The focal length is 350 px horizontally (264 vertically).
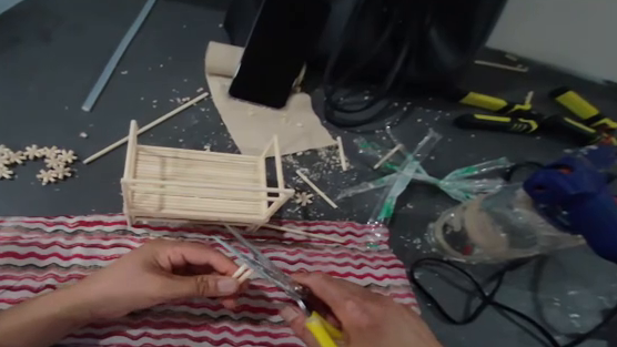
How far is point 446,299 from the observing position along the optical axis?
0.399m

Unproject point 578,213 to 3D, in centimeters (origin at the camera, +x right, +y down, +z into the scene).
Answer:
(19.5, 4.8, 34.8)

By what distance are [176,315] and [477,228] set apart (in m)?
0.301

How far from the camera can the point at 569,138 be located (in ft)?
2.192

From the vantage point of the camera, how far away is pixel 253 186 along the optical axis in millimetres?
348

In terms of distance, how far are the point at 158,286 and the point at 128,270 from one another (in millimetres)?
27

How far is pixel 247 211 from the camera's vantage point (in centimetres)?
32.6

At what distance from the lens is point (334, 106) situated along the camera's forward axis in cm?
51.9

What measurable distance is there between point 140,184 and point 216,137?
5.66 inches

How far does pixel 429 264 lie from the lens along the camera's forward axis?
41.9 centimetres

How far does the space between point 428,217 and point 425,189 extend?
44 millimetres

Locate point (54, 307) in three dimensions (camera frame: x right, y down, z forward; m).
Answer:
(-0.175, 0.117, 0.191)

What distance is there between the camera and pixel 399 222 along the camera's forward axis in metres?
0.446

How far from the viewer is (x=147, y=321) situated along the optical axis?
0.246m

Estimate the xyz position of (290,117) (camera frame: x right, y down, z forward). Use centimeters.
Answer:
(-2.7, -8.4, 48.0)

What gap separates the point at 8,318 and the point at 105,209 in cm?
16.0

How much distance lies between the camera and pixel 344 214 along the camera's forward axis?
16.50 inches
